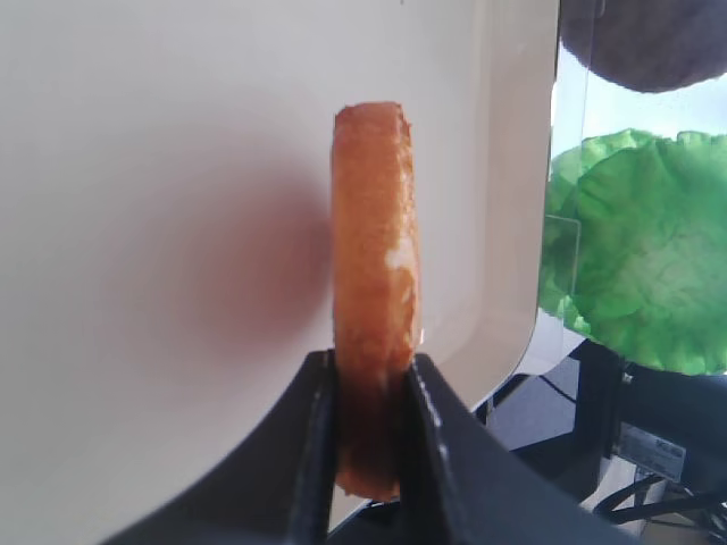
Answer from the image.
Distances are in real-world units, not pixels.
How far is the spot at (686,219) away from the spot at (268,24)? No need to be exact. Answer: approx. 20 cm
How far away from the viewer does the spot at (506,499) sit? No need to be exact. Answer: approx. 7 cm
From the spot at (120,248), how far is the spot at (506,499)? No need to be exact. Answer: approx. 11 cm
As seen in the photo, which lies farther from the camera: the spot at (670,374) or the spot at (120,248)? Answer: the spot at (670,374)
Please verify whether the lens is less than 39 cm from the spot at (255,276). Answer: yes
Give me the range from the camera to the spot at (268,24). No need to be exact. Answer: approx. 15 cm
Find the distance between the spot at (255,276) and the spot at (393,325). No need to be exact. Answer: approx. 8 cm
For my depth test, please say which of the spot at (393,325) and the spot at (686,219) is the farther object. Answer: the spot at (686,219)
